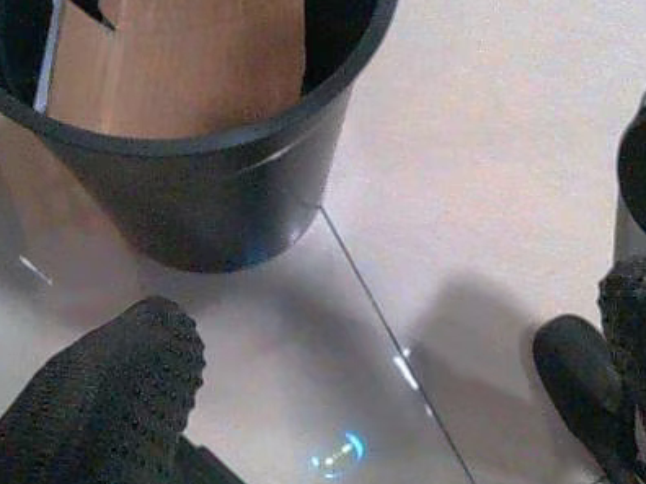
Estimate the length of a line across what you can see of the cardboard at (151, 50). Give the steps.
Physical span ≈ 18.7 cm
Endpoints: (47, 85), (305, 0)
Span in pixels = sqrt((305 - 47)^2 + (85 - 0)^2) = 272 px
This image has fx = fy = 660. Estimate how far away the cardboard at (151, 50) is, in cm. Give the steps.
Distance from the camera = focal length * physical span / span in pixels = 660 * 18.7 / 272 = 45.4 cm
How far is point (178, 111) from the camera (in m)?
0.49
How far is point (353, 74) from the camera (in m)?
0.34
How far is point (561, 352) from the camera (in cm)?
59.3
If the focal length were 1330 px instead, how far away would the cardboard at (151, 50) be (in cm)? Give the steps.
Distance from the camera = focal length * physical span / span in pixels = 1330 * 18.7 / 272 = 91.4 cm
